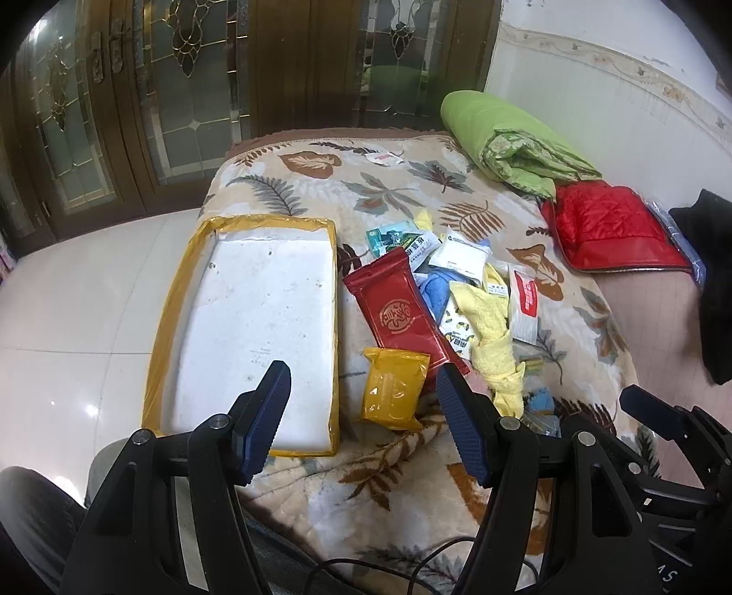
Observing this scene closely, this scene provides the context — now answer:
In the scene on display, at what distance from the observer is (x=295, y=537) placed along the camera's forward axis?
179mm

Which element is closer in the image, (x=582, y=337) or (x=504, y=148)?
(x=582, y=337)

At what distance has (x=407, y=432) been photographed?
9.59 inches

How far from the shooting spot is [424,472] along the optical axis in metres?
0.23

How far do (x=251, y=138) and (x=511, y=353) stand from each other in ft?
3.91

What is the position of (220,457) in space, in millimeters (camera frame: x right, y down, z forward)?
(-39, 43, 60)

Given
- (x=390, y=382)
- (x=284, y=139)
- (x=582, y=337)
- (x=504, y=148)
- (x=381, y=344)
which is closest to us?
(x=390, y=382)

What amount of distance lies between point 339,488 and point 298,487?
3.8 centimetres

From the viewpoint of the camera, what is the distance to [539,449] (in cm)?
6.1

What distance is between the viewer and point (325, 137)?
0.66 metres

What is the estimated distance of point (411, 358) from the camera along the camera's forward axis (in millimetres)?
266

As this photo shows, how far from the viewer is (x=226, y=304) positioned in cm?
31.4

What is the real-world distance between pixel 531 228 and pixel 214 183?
27.35 inches

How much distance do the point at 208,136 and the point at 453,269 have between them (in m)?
1.18

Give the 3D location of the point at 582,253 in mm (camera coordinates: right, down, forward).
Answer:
(406, -83, 409)

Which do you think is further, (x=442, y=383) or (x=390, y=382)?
(x=390, y=382)

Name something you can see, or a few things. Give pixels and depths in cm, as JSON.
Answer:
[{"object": "yellow packet", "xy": [394, 389], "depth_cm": 24.7}, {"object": "shallow white tray", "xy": [256, 329], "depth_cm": 30.0}, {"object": "leaf-patterned blanket", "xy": [320, 495], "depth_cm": 18.8}, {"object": "long red packet", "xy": [403, 311], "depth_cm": 29.5}]

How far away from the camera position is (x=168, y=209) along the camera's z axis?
1.10m
